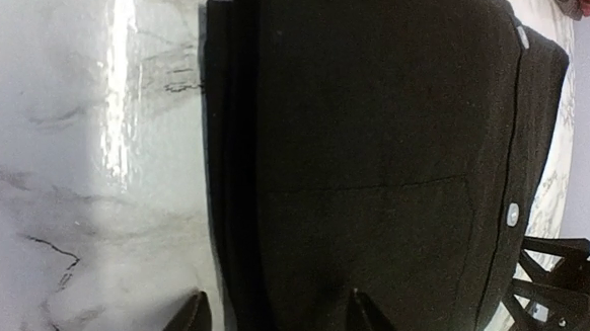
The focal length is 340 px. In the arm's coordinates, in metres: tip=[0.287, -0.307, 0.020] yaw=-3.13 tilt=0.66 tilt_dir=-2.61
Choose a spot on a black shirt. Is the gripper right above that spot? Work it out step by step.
Black shirt: pixel (380, 136)
Going straight down, the gripper lands at: (263, 297)
Gap right in the image ~ 0.046 m
Gap up in the image ~ 0.048 m
Image right, in the arm's axes = (cos(yaw), sin(yaw)) = (cos(-3.13), sin(-3.13)) = (-1.000, -0.012)
Image up, in the arm's axes = (-sin(yaw), cos(yaw)) = (0.012, -1.000)
Move = gap right * image right + gap up * image up = 0.046 * (-1.000, -0.012) + 0.048 * (0.012, -1.000) = (-0.045, -0.049) m
Target = tip + move = (0.287, -0.307) + (-0.045, -0.049) = (0.242, -0.356) m
Length of the move = sqrt((-0.045)**2 + (-0.049)**2) = 0.067 m
Lined up (within 0.02 m)? 0.067 >= 0.02, so no
